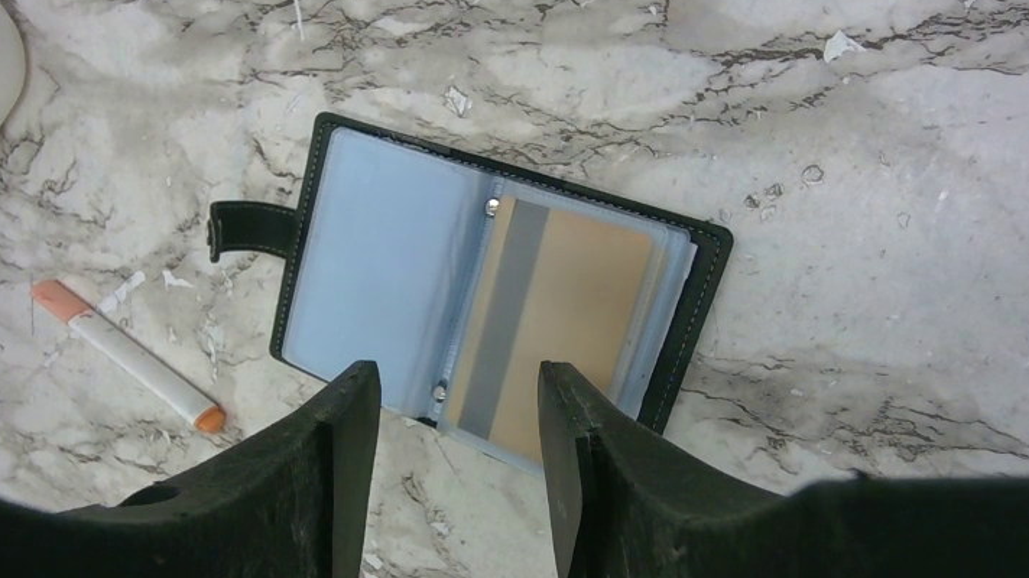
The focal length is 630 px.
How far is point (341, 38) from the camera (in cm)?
24.0
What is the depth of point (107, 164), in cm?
29.1
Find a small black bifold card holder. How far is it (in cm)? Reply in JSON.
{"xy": [473, 269], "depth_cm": 22.3}
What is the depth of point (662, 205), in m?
0.207
